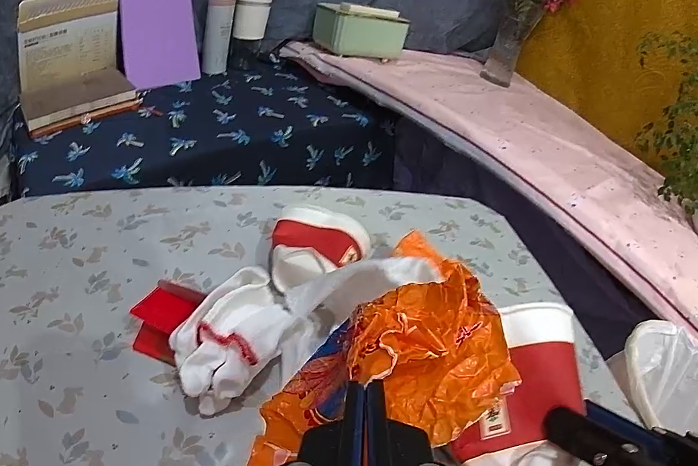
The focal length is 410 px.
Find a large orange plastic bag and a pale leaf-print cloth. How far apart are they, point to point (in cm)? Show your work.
Large orange plastic bag: pixel (432, 340), depth ~ 14.4 cm
Pale leaf-print cloth: pixel (34, 434), depth ~ 19.9 cm
Difference in the image plane ~ 26.2 cm
Depth difference = 19.9 - 14.4 = 5.5 cm
Total distance = sqrt(difference in the image plane**2 + depth difference**2) = sqrt(26.2**2 + 5.5**2) = 26.8 cm
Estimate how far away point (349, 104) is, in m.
0.80
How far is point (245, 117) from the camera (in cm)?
65.1
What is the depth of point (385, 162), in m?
0.88
